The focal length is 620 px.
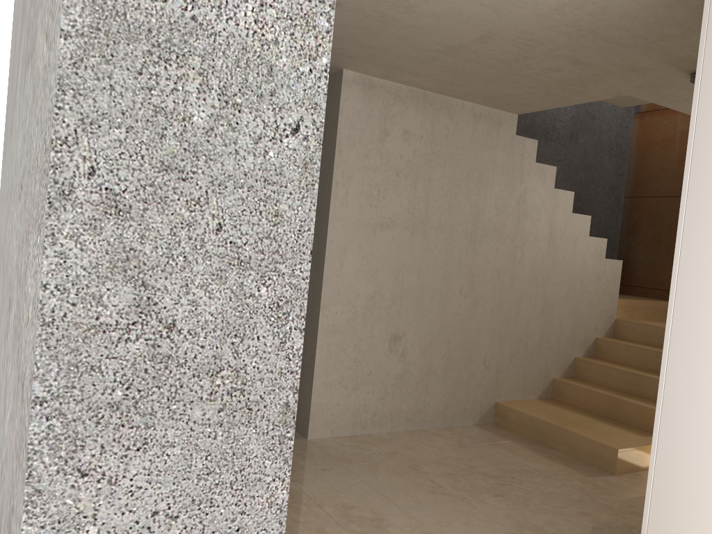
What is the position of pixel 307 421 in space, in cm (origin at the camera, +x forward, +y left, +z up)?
(420, 33, -105)

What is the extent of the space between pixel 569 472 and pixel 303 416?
1.80 meters

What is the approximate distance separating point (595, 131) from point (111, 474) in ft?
22.5

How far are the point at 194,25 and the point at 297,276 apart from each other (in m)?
0.21

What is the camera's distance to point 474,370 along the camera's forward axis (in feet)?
16.1

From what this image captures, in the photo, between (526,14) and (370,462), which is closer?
(526,14)

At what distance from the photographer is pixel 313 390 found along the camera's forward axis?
418 cm

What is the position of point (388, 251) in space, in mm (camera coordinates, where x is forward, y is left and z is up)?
(4388, -230, 111)

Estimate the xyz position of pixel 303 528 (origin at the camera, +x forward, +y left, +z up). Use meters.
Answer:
(2.90, 0.25, -1.23)

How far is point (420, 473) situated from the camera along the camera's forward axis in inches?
148

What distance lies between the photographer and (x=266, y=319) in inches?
19.6

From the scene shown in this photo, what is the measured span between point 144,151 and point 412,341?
421 centimetres

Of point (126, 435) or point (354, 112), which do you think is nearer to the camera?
point (126, 435)

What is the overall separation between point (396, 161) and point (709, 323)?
2.67 metres

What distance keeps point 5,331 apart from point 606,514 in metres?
3.34

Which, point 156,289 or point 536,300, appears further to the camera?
point 536,300

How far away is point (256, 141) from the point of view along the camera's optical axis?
48 centimetres

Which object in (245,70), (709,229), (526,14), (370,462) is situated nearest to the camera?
(245,70)

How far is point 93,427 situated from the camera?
44cm

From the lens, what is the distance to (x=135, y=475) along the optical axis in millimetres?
457

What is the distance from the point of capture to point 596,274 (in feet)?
18.2

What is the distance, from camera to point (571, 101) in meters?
4.33

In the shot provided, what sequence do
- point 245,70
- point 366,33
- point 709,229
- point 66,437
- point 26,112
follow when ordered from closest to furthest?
1. point 66,437
2. point 245,70
3. point 26,112
4. point 709,229
5. point 366,33
